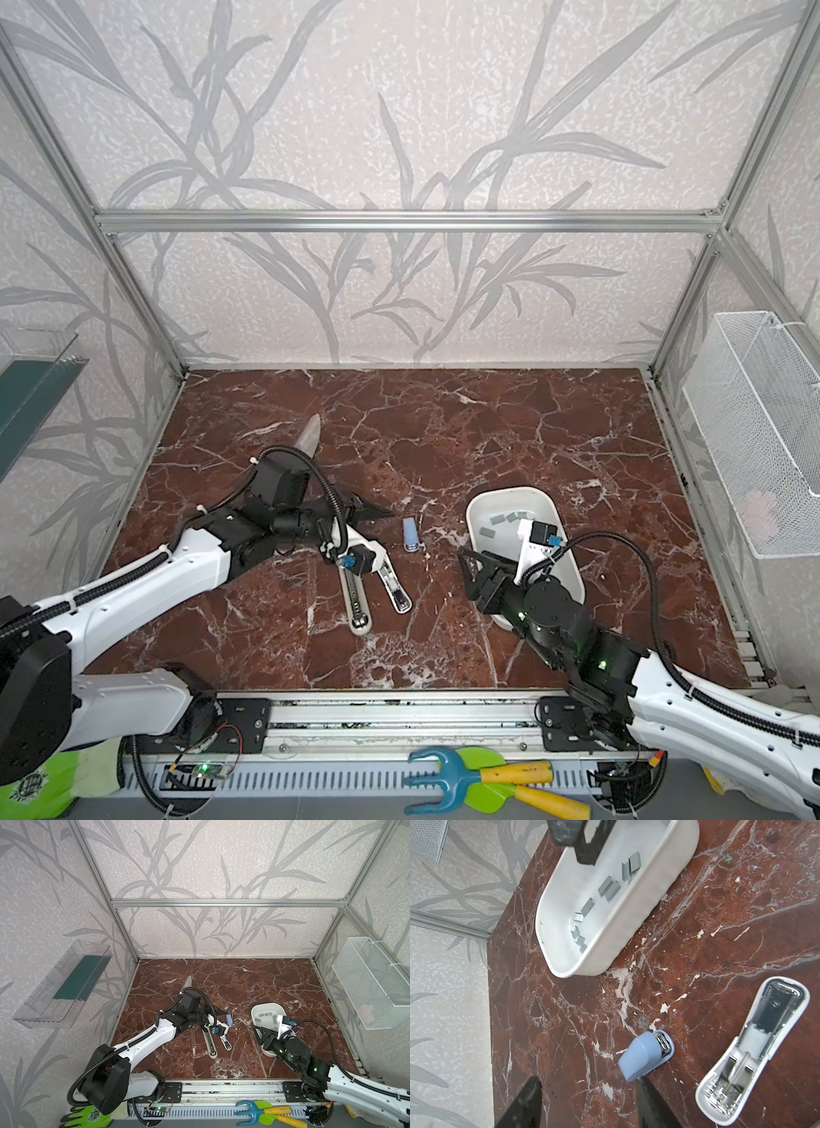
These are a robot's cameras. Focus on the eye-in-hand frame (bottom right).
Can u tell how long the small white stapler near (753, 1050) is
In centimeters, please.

11.4 cm

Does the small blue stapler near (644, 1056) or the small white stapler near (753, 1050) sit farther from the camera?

the small blue stapler

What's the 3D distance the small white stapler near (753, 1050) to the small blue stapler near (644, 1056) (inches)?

3.3 in

